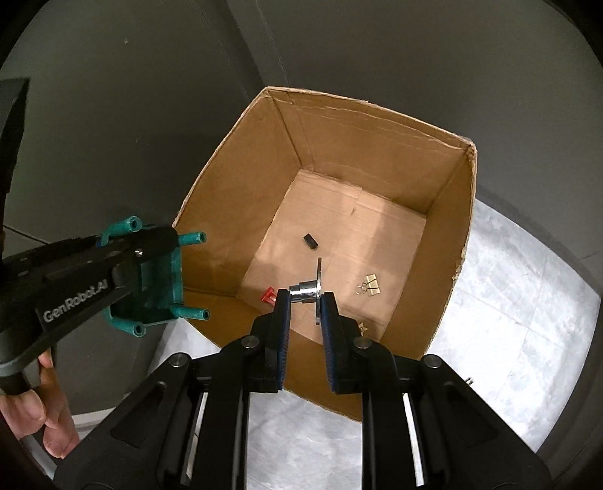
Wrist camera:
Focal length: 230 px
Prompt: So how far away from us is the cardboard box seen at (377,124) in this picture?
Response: 22.6 cm from the camera.

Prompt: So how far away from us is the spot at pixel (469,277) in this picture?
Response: 32.3 cm from the camera.

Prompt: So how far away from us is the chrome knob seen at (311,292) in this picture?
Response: 13.1 cm from the camera.

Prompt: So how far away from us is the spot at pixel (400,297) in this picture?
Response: 30.4 cm from the camera.

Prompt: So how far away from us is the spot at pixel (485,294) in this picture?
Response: 31.6 cm from the camera.

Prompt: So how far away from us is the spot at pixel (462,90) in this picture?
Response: 16.8 cm from the camera.

